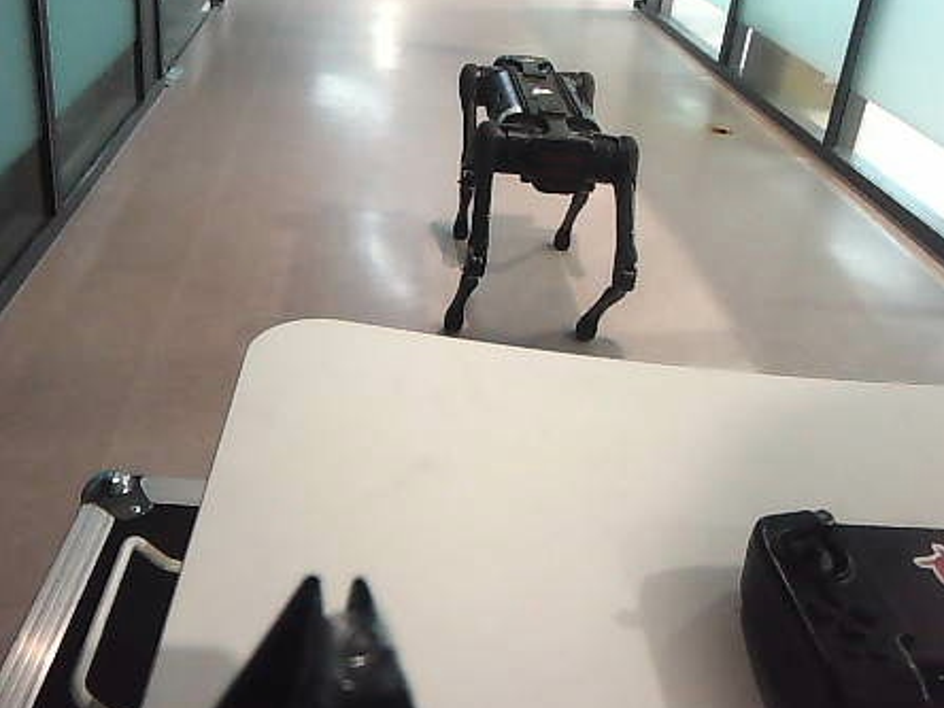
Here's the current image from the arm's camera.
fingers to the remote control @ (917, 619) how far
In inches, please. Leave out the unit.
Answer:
14.5
